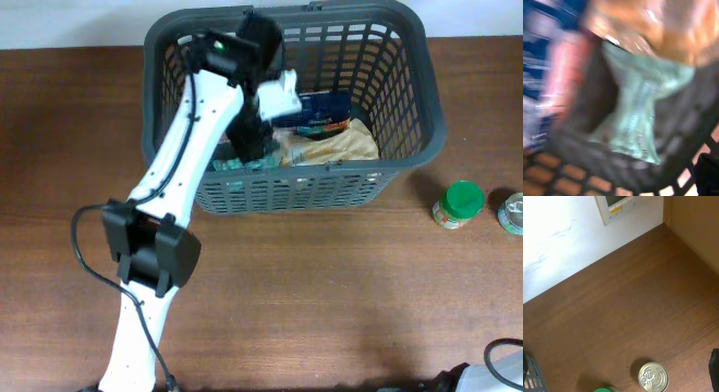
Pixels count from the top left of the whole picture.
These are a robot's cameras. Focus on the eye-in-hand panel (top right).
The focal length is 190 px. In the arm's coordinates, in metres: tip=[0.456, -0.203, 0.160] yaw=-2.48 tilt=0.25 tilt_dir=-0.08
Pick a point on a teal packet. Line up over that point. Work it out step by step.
Teal packet: at (640, 109)
Going straight down, the gripper lands at: (618, 105)
Offset right in the image ≈ 0.020 m
Offset up in the image ≈ -0.002 m
Image right, in the arm's axes = (cos(yaw), sin(yaw)) = (cos(-2.48), sin(-2.48)) = (-0.789, -0.614)
Image up, in the arm's axes = (-sin(yaw), cos(yaw)) = (0.614, -0.789)
Move = offset right * image right + offset up * image up = 0.020 * (-0.789, -0.614) + (-0.002) * (0.614, -0.789) = (-0.017, -0.011) m
Goal = tip + move = (0.456, -0.203) + (-0.017, -0.011) = (0.439, -0.214) m
Distance to move = sqrt((-0.017)^2 + (-0.011)^2) = 0.02025 m
Lined up before moving (within 0.02 m)? 0.02025 >= 0.02, so no
